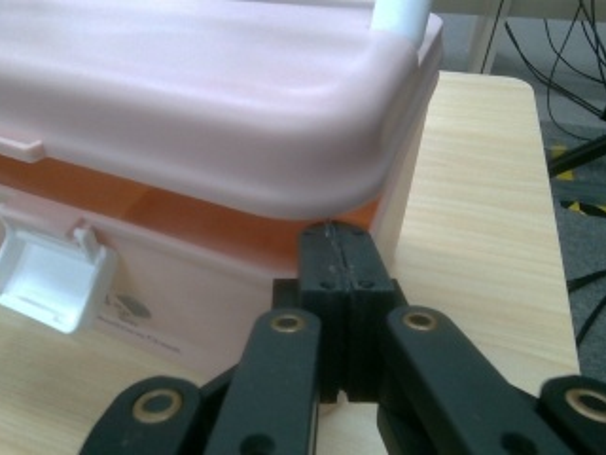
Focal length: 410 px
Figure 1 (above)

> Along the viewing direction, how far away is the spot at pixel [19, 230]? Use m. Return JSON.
{"result_m": 0.149}
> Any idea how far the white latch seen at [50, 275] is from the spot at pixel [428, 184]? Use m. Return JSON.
{"result_m": 0.274}
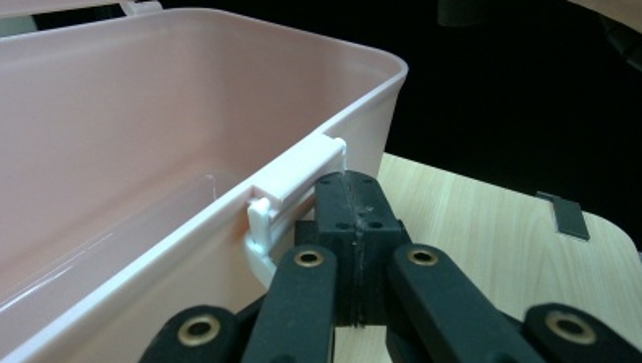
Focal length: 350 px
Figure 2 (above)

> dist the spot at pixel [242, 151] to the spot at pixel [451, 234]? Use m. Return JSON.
{"result_m": 0.175}
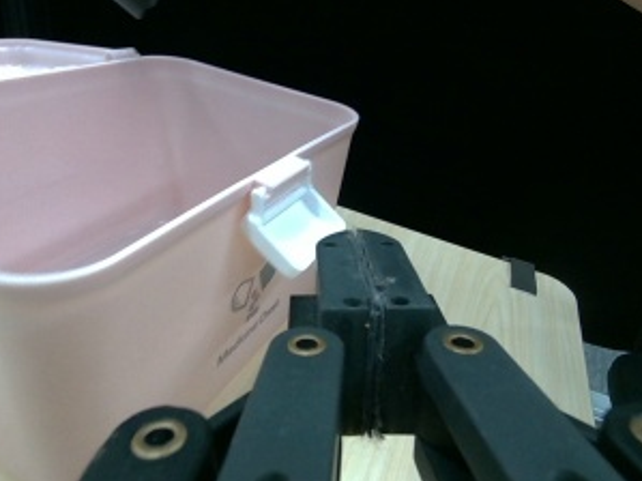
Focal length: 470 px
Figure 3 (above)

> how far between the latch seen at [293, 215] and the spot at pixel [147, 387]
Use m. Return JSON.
{"result_m": 0.088}
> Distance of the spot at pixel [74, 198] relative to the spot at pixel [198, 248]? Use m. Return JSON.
{"result_m": 0.178}
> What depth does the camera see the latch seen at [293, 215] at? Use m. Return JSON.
{"result_m": 0.199}
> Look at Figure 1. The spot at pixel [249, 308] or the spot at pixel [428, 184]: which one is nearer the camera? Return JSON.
{"result": "spot at pixel [249, 308]"}
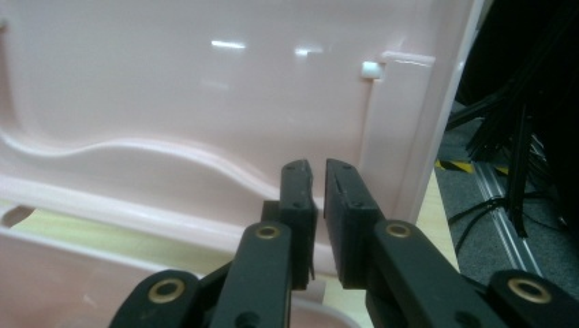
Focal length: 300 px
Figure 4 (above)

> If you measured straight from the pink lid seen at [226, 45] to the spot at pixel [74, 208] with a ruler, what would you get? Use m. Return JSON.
{"result_m": 0.122}
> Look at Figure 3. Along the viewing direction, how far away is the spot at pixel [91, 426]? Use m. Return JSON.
{"result_m": 0.156}
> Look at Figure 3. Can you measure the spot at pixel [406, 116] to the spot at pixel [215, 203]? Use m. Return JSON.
{"result_m": 0.752}
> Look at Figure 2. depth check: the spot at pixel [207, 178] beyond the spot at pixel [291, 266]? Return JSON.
{"result": true}
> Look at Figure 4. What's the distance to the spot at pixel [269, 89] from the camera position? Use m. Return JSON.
{"result_m": 0.126}
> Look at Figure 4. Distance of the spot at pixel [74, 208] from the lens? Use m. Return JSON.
{"result_m": 0.161}
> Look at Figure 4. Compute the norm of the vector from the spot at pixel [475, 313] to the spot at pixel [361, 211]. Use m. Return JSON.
{"result_m": 0.033}
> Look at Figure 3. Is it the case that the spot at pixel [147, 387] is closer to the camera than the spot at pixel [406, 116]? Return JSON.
{"result": true}
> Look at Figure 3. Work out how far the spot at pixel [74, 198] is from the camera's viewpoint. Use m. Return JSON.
{"result_m": 0.296}
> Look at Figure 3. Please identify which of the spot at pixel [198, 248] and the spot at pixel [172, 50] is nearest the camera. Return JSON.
{"result": "spot at pixel [198, 248]"}
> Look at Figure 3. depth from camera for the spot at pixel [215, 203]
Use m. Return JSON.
{"result_m": 0.160}
